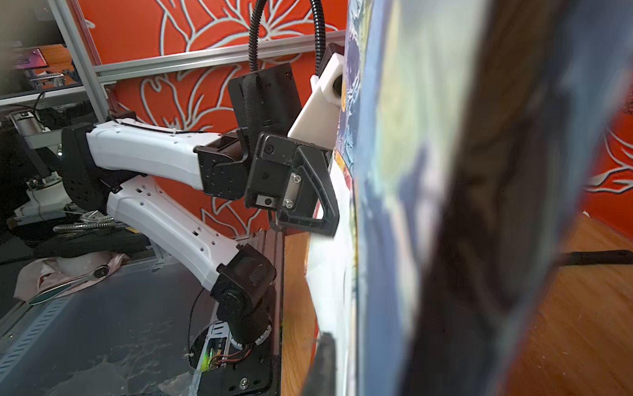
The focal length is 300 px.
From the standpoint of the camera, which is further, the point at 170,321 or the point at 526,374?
the point at 170,321

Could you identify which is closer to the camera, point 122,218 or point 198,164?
point 198,164

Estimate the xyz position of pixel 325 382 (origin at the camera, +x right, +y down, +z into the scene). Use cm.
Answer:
(0.2, 3.0, 5.6)

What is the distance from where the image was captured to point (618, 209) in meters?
0.603

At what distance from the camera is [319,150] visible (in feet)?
0.844

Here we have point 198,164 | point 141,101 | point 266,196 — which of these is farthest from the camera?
point 141,101

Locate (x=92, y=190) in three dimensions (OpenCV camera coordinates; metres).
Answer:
(-0.298, -0.011, 0.441)

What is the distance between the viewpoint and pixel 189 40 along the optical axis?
0.639 metres

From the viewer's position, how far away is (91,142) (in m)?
0.425

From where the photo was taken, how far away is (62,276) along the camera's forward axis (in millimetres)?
778

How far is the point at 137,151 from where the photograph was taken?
1.352ft

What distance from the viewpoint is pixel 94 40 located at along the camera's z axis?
63.0 cm

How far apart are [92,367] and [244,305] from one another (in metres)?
0.305

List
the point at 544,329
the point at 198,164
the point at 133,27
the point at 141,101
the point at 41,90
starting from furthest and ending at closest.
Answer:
the point at 41,90, the point at 141,101, the point at 133,27, the point at 544,329, the point at 198,164

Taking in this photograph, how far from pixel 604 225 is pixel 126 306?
1041 millimetres

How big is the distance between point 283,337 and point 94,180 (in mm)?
359

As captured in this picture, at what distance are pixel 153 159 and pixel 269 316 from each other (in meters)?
0.312

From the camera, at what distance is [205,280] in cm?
47.2

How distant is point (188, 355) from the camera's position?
549 mm

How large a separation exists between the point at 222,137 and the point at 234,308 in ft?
0.788

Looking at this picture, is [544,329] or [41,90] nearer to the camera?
[544,329]

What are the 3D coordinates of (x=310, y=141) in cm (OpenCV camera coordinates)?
(-0.4, -4.8, 27.2)

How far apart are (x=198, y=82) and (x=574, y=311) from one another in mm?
812
